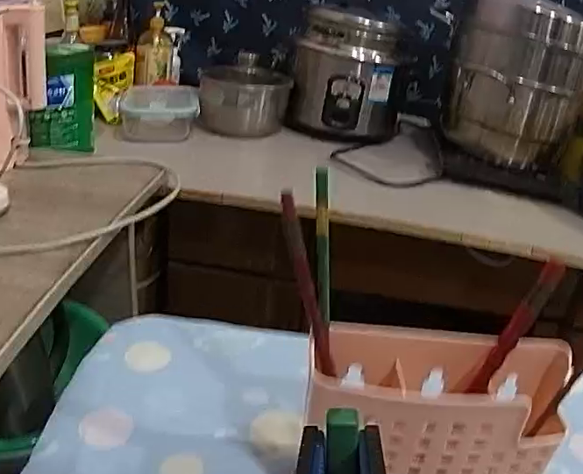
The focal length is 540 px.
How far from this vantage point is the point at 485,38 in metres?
0.88

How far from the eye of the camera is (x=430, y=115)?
129.8 centimetres

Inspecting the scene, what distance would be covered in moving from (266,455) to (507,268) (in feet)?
2.08

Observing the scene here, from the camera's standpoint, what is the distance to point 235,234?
3.098 ft

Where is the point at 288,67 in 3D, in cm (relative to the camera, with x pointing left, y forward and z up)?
(1.0, 108.6, 35.2)

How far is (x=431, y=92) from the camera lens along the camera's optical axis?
4.139ft

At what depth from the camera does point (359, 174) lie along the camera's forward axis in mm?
925

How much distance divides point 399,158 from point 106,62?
62.3cm

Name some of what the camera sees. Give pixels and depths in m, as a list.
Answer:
- pink perforated plastic holder (441, 434): 0.305 m

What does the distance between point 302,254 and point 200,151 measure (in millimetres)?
664

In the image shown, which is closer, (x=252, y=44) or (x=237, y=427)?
(x=237, y=427)

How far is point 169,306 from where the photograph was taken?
3.370 ft

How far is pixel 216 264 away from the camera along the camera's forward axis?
0.97m

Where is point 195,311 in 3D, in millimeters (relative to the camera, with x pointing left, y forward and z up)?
(187, 1023, -141)

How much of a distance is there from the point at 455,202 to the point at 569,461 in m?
0.53

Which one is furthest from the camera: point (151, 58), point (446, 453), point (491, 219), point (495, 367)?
point (151, 58)

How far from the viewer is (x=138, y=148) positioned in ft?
3.02

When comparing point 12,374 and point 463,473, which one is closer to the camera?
point 463,473
